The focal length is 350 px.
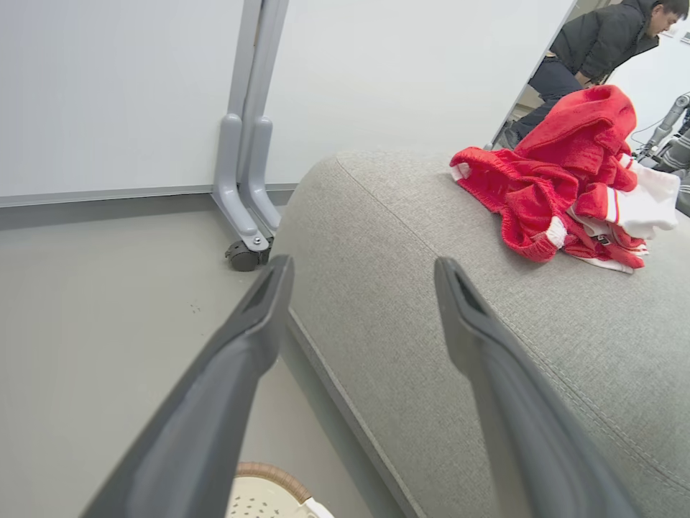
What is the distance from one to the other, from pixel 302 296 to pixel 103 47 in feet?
1.494

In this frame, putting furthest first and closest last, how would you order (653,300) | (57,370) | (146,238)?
(146,238)
(57,370)
(653,300)

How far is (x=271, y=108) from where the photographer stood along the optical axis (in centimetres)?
69.8

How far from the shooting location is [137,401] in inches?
18.18

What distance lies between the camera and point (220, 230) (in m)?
0.753

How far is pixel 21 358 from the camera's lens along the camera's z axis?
1.477 ft

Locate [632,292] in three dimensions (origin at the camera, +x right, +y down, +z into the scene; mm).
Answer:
(301, 35, 355)

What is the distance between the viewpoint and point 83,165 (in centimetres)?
57.5

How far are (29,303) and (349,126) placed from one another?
27.34 inches

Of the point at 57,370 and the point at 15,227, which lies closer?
the point at 57,370

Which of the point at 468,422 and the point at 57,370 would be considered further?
the point at 57,370

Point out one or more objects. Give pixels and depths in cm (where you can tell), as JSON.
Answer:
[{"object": "dark jacket", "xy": [604, 36]}, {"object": "pale partition panel", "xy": [72, 93], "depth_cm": 50.1}]

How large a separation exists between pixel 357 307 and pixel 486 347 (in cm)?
31.5

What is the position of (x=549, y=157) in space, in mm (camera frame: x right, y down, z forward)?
(212, -106, 354)

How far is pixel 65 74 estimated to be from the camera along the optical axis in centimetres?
48.1

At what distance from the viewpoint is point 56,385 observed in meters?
0.441

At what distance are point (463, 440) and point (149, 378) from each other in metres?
0.412

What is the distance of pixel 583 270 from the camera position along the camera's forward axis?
14.02 inches
